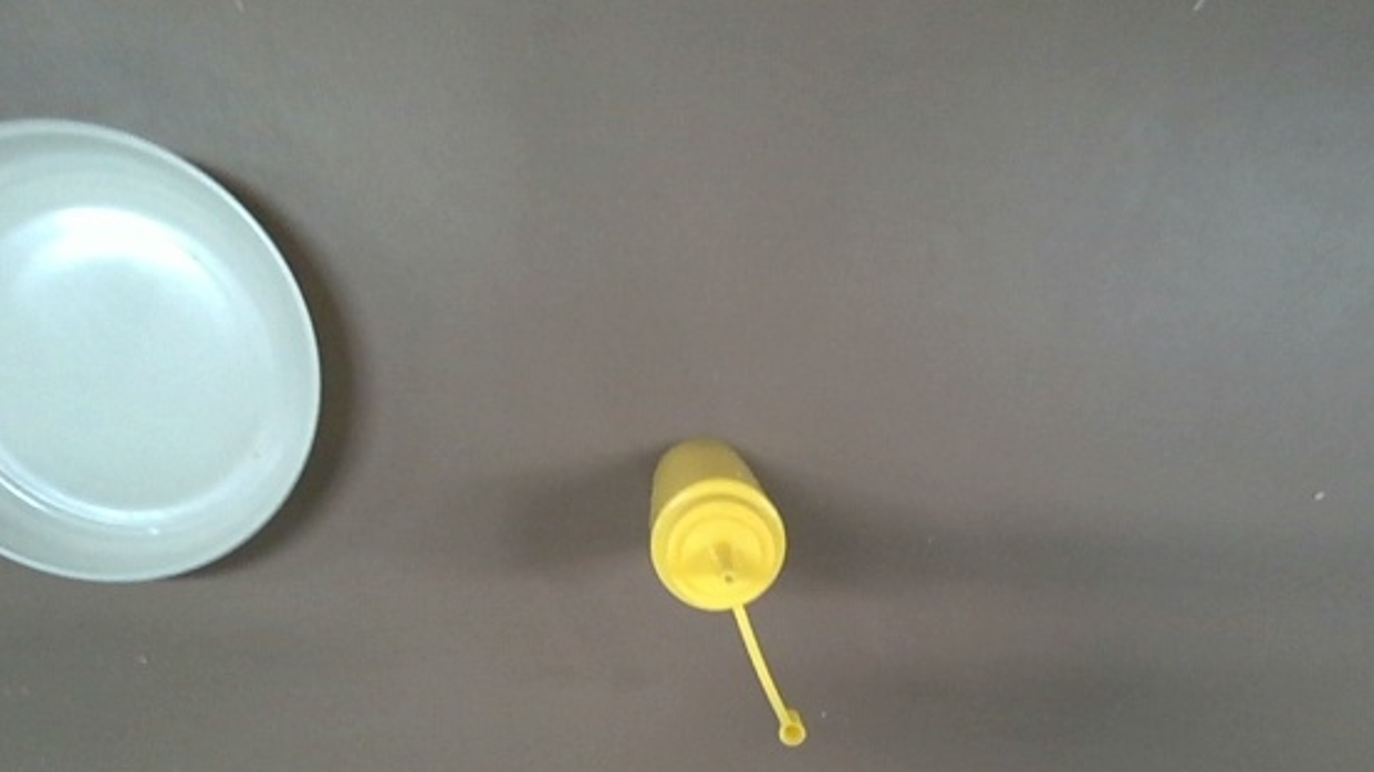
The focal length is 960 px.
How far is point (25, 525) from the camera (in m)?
0.443
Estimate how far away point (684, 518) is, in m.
0.330
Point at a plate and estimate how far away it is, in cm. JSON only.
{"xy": [129, 372], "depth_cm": 44.1}
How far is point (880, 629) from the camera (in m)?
0.495
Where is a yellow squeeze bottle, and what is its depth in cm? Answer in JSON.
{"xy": [719, 543], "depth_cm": 32.9}
